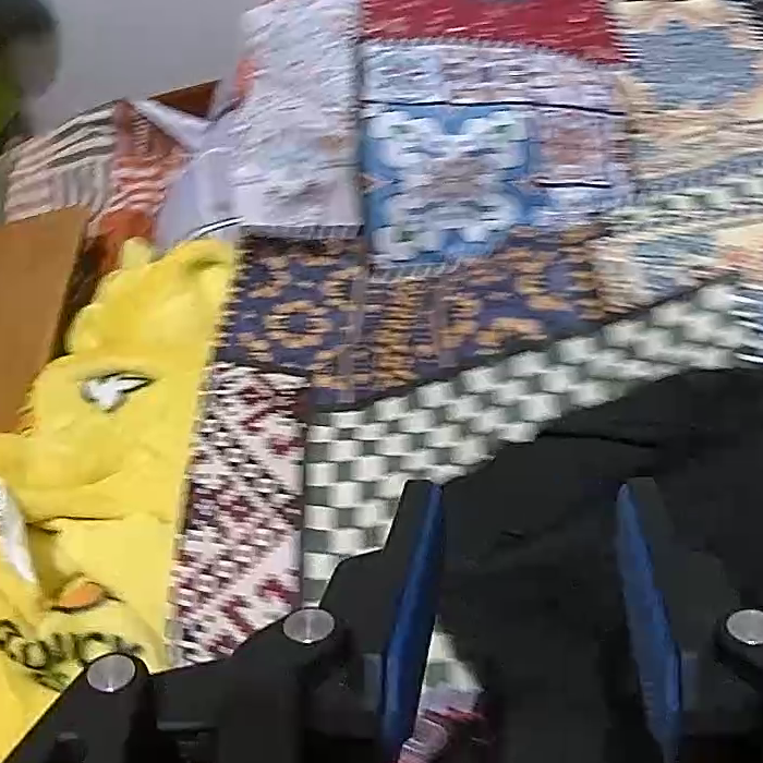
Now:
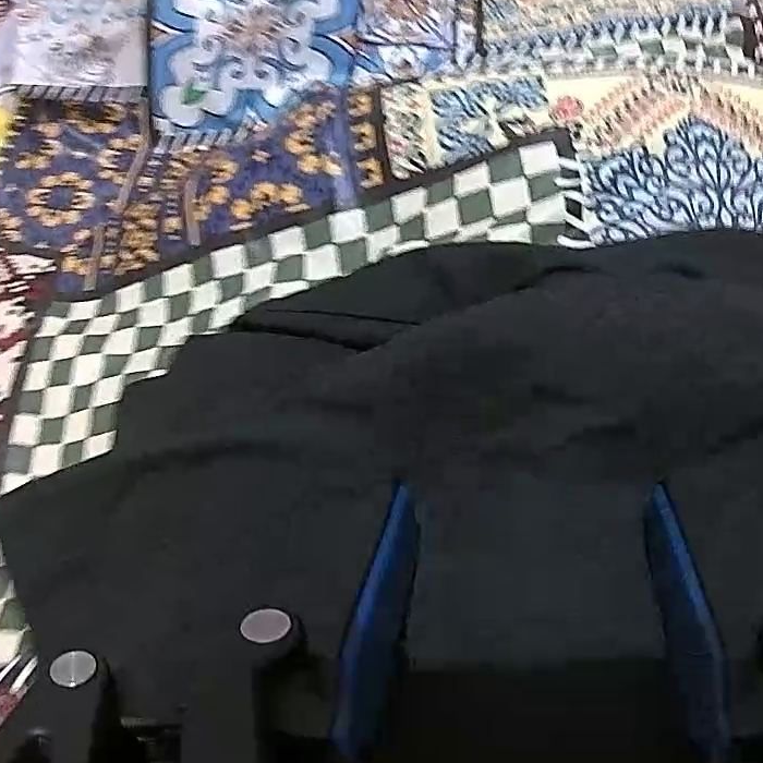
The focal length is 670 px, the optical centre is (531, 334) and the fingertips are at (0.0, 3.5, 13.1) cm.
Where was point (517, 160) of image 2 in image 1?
[700, 297]
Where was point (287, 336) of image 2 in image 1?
[595, 439]
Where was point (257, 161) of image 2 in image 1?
[493, 300]
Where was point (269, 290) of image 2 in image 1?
[523, 401]
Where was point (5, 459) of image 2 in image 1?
[305, 542]
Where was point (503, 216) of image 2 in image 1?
[697, 340]
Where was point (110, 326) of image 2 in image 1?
[379, 432]
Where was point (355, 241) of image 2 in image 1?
[581, 361]
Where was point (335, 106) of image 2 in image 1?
[553, 255]
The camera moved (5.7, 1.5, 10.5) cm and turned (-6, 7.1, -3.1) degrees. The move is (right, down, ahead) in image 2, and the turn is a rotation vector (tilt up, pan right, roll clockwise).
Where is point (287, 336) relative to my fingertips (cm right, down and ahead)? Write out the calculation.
Match in image 1: (595, 439)
Lens distortion: small
Without the rotation = (595, 439) rotated by (6, -7.1, 3.1) degrees = (508, 369)
Disparity in x = 508 − 287 = 221 px
Pixels from centre = 508 − 531 = -23 px
Depth = (focal length × move right − pixels from centre × move ahead) / disparity = (670 × 5.7 − (-23) × 10.5) / 221 = (3819 − (-241.5)) / 221 = 4060.5 / 221 = 18.4 cm
Right of the camera ≈ -7.0 cm
Down from the camera ≈ 0.0 cm
Offset = (right, down, depth) − fingertips = (-7.0, 0.0, 18.4) − (0.0, 3.5, 13.1) = (-7.0, -3.5, 5.3) cm
Between the fingers? no
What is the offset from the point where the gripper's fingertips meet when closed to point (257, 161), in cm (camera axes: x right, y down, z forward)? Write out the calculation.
Match in image 1: (493, 300)
Lens distortion: too large to triangulate
Depth ≈ 28.2 cm
Right of the camera ≈ -12.5 cm
Down from the camera ≈ -7.9 cm
Offset = (right, down, depth) − fingertips = (-12.5, -7.9, 28.2) − (0.0, 3.5, 13.1) = (-12.5, -11.4, 15.1) cm
Between the fingers? no
